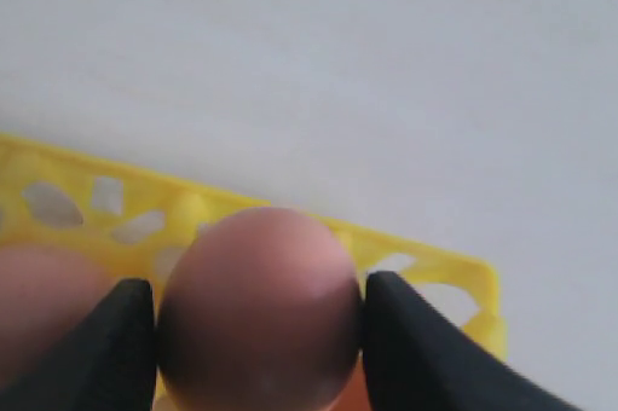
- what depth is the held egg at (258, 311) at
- 0.107 meters from the camera.
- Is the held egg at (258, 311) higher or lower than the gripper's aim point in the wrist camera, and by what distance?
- Moving 0.010 meters up aligns it.
